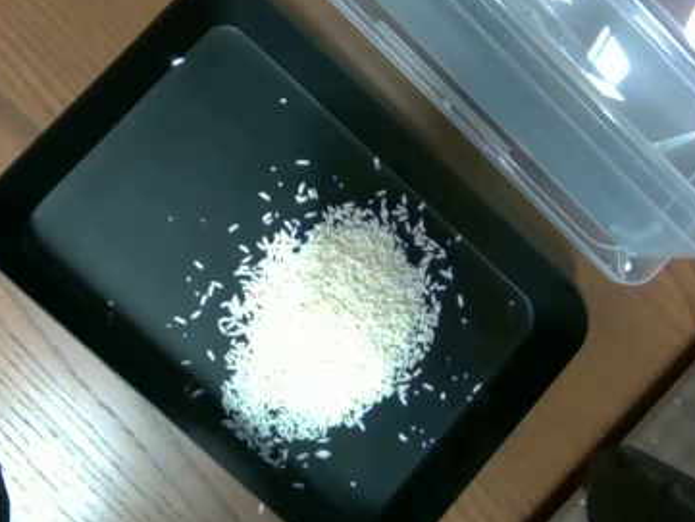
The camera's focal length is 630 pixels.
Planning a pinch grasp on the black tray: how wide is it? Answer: 20.2 cm
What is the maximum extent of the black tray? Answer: 28.7 cm
